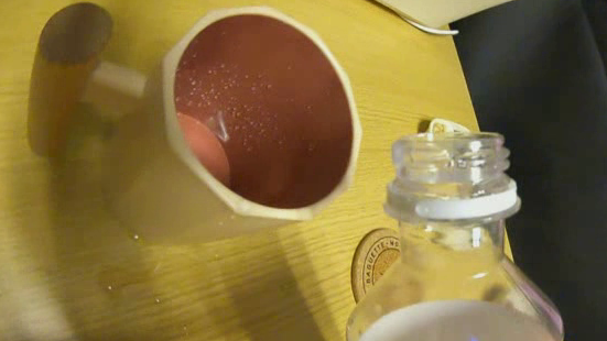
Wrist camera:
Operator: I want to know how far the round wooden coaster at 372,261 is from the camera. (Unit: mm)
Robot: Around 259 millimetres
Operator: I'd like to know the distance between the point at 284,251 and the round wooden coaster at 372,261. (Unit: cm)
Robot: Around 7.8 centimetres
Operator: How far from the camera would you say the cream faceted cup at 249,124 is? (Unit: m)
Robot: Around 0.173 metres
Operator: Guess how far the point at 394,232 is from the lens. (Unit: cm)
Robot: Around 29.1 centimetres
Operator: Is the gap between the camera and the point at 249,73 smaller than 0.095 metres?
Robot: No
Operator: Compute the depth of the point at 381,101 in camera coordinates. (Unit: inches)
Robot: Around 14.4 inches
